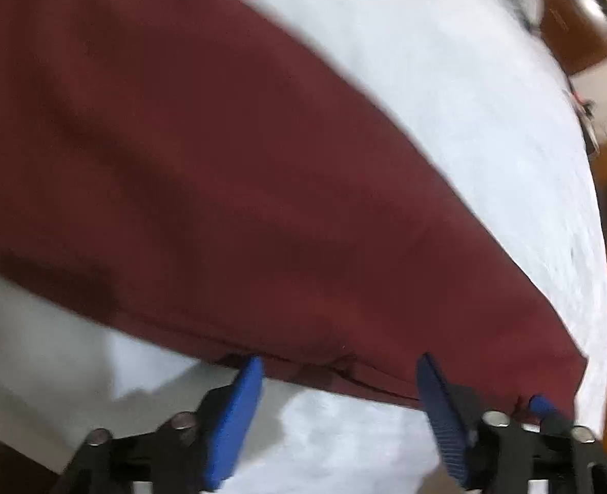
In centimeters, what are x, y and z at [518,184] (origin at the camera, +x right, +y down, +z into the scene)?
(29.9, -9.8, 36.7)

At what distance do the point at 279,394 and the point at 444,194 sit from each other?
7.87 inches

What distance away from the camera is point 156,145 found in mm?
138

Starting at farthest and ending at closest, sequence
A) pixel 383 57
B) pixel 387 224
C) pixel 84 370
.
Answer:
pixel 383 57
pixel 387 224
pixel 84 370

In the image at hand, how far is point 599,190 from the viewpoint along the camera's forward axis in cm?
128.2

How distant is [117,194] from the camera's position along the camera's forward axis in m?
0.126

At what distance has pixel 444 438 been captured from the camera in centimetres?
7.7

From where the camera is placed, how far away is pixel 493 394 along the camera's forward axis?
0.222 meters

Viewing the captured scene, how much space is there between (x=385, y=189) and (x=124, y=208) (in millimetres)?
157

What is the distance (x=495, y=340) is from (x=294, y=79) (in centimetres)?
26.7

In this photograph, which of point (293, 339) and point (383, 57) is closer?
point (293, 339)

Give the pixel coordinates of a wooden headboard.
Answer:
(577, 15)

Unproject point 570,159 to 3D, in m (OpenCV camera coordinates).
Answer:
(0.717, -0.270, 0.611)

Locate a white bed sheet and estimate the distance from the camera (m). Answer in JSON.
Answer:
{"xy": [443, 61], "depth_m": 0.347}

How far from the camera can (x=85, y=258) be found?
11.5cm

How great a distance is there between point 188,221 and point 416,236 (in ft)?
0.484

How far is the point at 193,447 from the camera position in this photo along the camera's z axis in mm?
62

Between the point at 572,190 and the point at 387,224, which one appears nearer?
the point at 387,224

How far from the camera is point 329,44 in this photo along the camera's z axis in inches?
9.24
